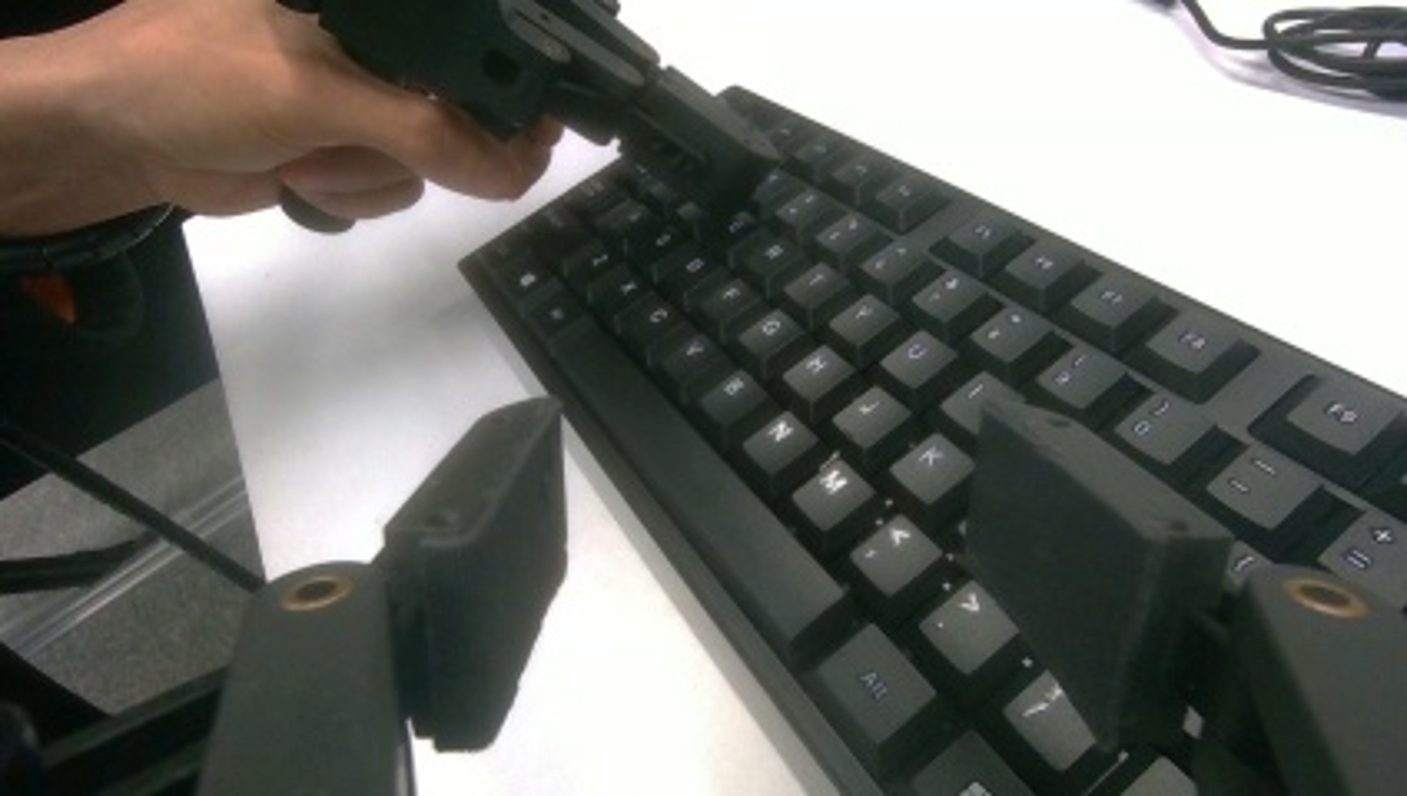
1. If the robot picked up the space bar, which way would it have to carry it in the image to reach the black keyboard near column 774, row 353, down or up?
up
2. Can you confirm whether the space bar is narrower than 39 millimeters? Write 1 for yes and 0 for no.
1
